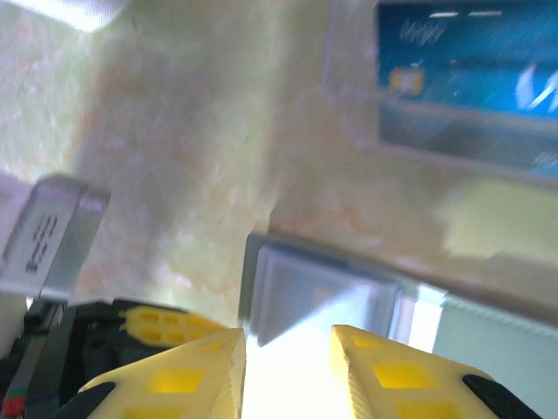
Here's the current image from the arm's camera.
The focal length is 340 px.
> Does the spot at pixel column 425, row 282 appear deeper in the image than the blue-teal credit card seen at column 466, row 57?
yes
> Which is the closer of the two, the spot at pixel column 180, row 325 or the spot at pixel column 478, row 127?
the spot at pixel column 478, row 127
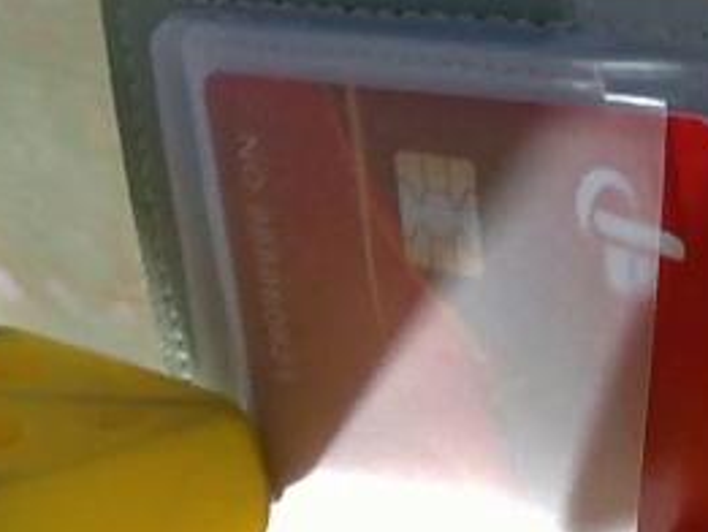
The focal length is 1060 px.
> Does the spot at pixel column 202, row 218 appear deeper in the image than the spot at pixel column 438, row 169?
yes
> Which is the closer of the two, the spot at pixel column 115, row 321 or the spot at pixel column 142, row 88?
the spot at pixel column 142, row 88
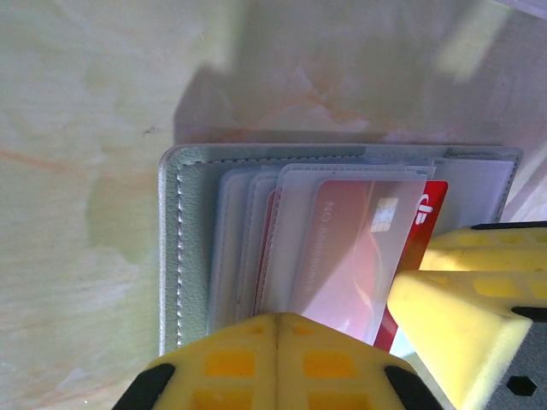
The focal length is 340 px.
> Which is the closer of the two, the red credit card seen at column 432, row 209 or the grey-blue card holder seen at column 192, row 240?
the grey-blue card holder
